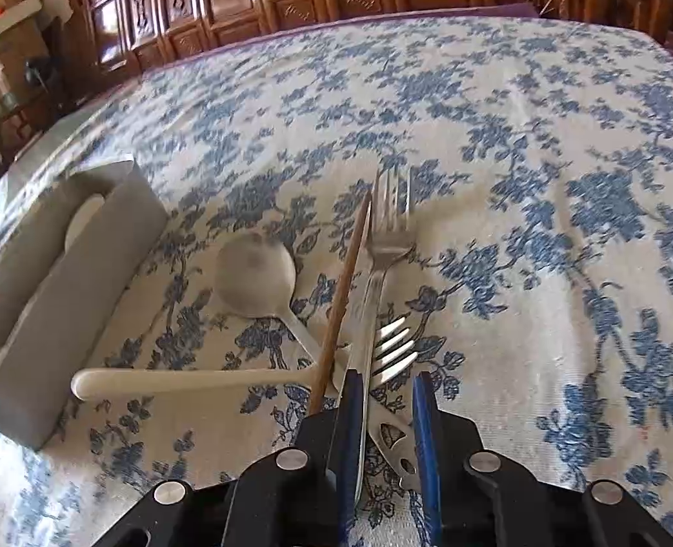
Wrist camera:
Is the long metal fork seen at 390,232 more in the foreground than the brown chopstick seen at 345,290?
No.
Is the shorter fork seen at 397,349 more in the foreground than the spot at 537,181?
Yes.
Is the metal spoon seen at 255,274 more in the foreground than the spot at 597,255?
No.
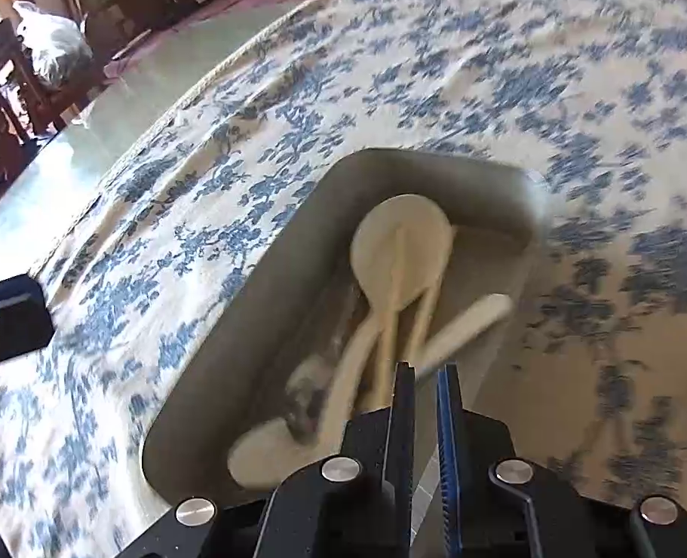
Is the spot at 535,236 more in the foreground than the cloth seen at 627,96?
Yes.
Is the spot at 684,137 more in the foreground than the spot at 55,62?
Yes.
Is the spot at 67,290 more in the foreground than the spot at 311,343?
No.
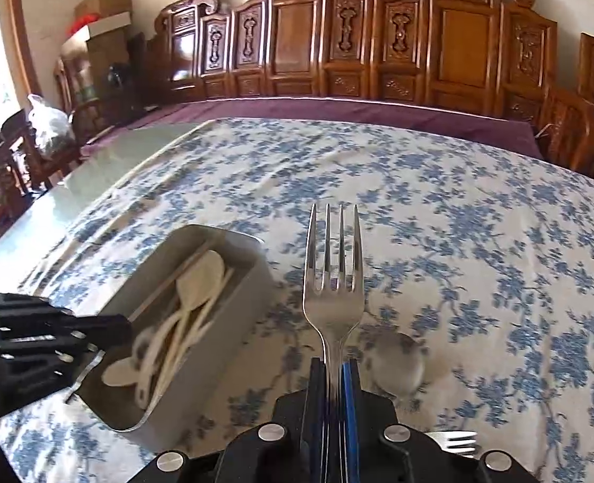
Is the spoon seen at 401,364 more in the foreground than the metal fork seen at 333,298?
No.
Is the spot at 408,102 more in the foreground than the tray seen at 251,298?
No.
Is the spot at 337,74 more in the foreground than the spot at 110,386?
No.
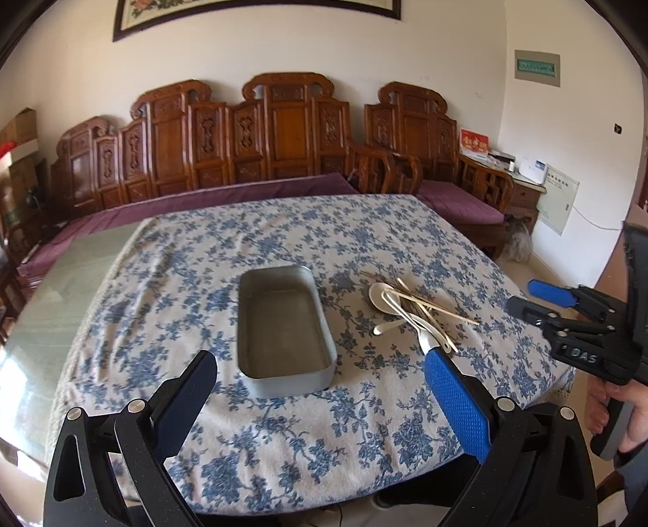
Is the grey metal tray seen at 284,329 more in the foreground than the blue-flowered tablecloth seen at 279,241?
Yes.
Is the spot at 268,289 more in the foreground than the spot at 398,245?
Yes.
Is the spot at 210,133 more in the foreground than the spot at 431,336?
No.
